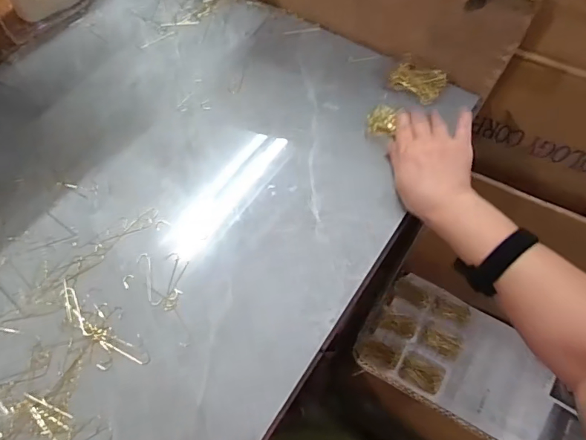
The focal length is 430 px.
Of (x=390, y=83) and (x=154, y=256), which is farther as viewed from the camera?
(x=390, y=83)

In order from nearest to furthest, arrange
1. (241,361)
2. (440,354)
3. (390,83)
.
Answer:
(241,361)
(390,83)
(440,354)

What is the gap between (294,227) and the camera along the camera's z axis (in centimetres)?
50.7

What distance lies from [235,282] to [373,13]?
16.81 inches

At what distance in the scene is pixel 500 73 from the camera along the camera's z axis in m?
0.60

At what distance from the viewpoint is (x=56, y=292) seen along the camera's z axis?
0.45 metres

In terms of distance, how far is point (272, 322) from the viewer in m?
0.45

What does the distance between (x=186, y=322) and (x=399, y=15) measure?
0.49 meters

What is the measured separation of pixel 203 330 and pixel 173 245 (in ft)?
0.35

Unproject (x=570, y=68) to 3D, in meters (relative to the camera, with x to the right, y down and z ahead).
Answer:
(0.357, -0.194, 0.584)

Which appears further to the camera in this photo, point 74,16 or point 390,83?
point 74,16

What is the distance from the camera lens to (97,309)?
44.3cm

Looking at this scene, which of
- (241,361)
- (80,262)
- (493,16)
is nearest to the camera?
(241,361)

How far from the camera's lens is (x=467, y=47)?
59.3cm

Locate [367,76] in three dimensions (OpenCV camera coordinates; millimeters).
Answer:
(106, -205, 635)

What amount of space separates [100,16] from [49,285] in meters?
0.46

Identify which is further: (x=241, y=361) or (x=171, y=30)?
(x=171, y=30)

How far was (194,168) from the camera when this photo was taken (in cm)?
54.3

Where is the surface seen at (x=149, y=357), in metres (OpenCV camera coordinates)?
(-0.144, 0.138, 0.421)

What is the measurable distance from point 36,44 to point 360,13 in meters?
0.50

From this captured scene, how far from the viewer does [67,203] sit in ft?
1.66

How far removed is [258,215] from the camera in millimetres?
514

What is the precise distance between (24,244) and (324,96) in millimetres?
426
